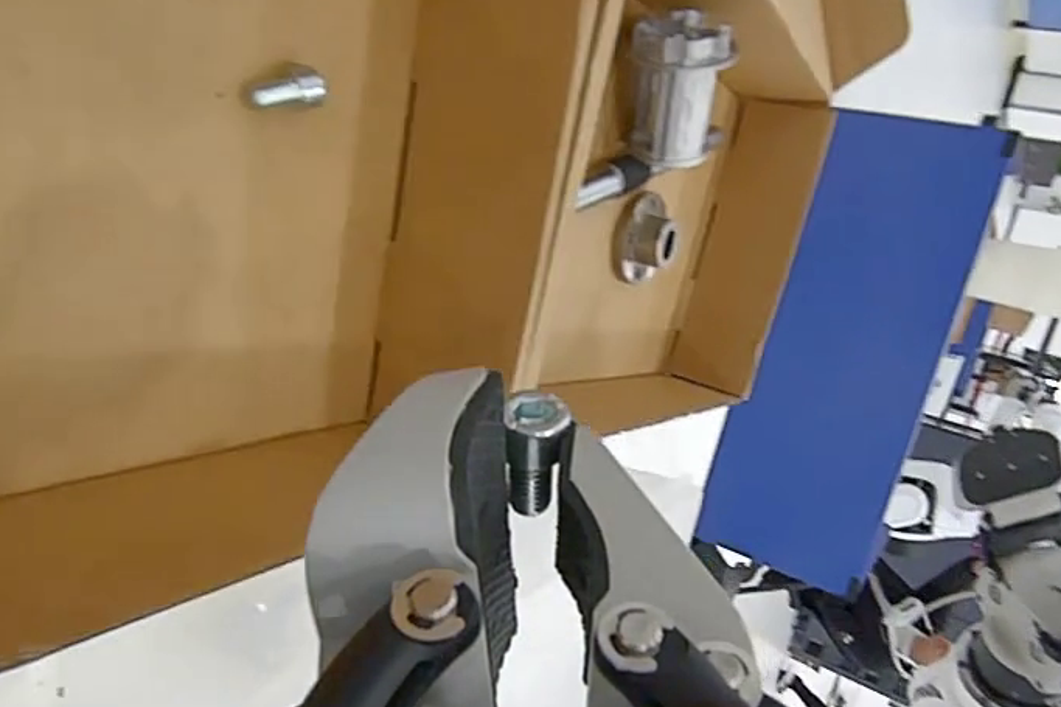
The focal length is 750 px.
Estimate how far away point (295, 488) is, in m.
0.237
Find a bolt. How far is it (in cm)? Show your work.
Pixel: (535, 415)
Edges: (537, 392), (545, 509)
Size in pixels = √((545 - 537)² + (509 - 392)²) = 117 px
Physical size ≈ 2.1 cm
Distance = focal length · physical size / size in pixels = 750 · 2.1 / 117 = 13.5 cm
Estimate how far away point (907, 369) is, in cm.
92.0
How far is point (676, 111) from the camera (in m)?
0.367
